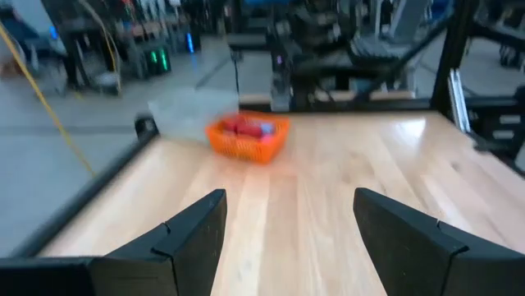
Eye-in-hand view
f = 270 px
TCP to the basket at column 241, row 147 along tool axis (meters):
0.39
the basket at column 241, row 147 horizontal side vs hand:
left
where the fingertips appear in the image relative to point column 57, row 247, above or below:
above
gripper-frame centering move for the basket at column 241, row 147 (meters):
left: 0.06, down: 0.12
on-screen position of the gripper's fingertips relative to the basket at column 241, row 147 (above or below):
below
